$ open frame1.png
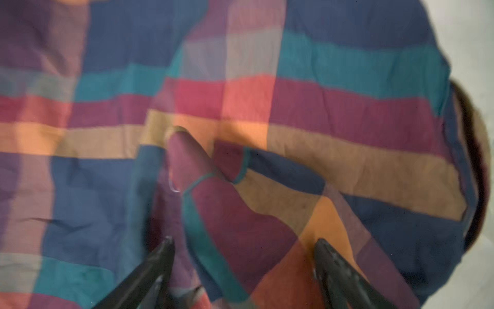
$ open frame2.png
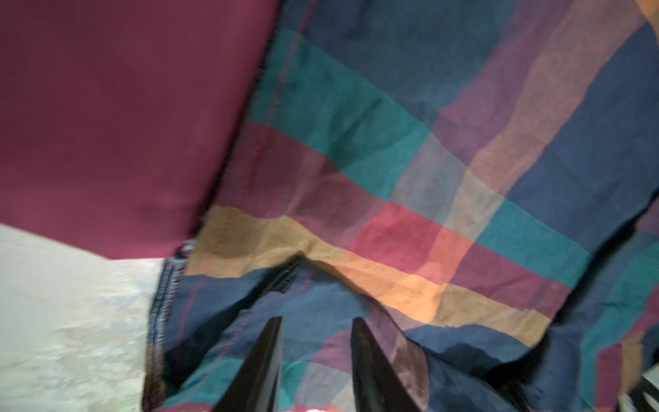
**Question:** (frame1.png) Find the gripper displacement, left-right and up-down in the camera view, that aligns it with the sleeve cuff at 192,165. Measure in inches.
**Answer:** left by 1.1 inches; up by 1.4 inches

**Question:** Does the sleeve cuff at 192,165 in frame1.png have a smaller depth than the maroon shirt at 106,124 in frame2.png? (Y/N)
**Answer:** N

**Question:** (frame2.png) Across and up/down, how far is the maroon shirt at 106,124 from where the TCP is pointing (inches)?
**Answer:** left by 2.6 inches; up by 2.9 inches

